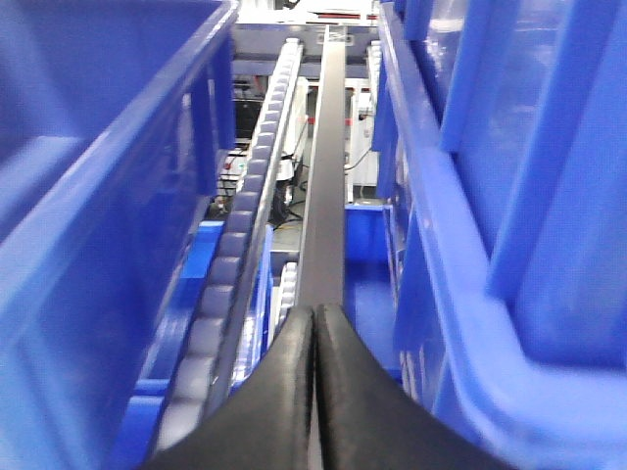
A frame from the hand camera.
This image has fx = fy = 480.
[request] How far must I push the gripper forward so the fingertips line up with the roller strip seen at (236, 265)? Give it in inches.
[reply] about 11.0 in
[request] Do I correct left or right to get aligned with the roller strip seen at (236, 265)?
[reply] left
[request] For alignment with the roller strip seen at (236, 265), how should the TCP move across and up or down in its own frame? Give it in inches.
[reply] 2.5 in left, 4.7 in down
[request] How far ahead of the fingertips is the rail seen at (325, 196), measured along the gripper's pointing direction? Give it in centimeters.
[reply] about 37.7 cm
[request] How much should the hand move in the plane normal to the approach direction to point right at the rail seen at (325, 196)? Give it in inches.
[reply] 0.7 in right, 3.5 in down
